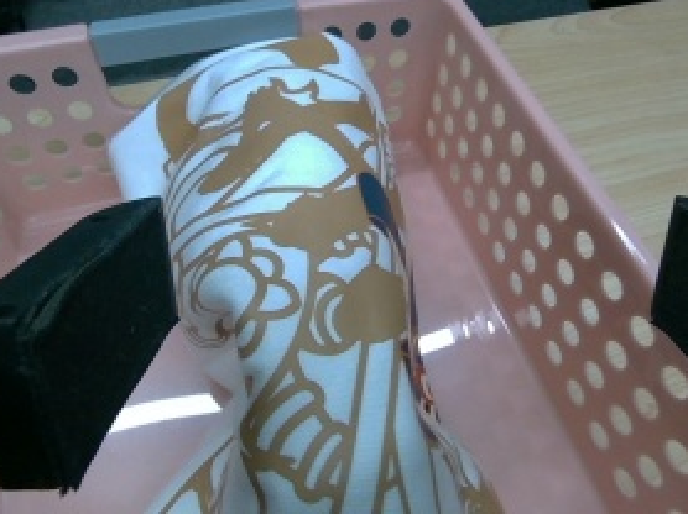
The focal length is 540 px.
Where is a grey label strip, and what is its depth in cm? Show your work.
Position in the image: (189, 30)
Edges: (94, 46), (295, 17)
Span in the image = √((295 - 94)² + (46 - 17)²) = 203 px
Real span ≈ 7.6 cm
Depth = focal length · real span / span in the image = 540 · 7.6 / 203 = 20.2 cm
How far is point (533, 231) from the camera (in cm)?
19.0
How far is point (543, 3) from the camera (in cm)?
146.8
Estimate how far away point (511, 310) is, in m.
0.217
